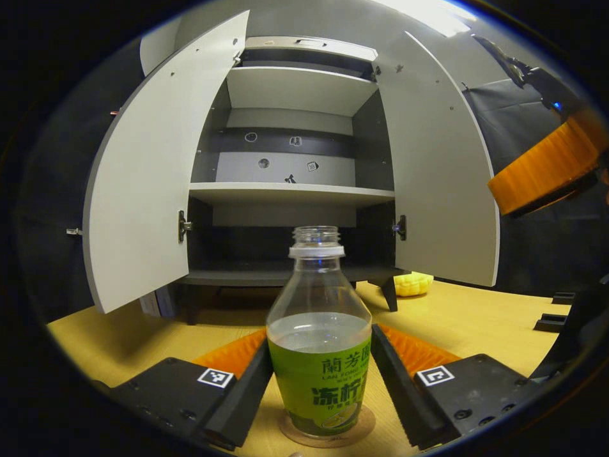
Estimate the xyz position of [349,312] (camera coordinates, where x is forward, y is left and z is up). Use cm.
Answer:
(9.6, -2.2, -4.9)

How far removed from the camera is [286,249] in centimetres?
66.9

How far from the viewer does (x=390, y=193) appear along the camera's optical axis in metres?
0.452

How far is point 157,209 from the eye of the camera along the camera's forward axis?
10.07 inches

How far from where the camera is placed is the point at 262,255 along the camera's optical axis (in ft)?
2.152

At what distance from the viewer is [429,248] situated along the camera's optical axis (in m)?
0.339

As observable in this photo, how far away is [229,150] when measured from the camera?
65.5cm

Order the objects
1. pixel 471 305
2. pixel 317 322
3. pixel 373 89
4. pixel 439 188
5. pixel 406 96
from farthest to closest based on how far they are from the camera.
pixel 373 89
pixel 471 305
pixel 406 96
pixel 439 188
pixel 317 322

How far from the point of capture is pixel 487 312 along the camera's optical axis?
33.9 centimetres

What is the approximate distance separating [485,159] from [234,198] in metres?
0.533

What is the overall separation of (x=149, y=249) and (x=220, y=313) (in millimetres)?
343

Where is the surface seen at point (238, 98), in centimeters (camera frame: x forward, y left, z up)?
(59.2, 26.4, 55.2)

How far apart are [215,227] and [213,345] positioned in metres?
0.419

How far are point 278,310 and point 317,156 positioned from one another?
70.8 cm

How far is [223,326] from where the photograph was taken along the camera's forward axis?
0.415 metres

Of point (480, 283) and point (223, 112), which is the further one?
point (223, 112)

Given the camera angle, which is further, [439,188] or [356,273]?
[356,273]
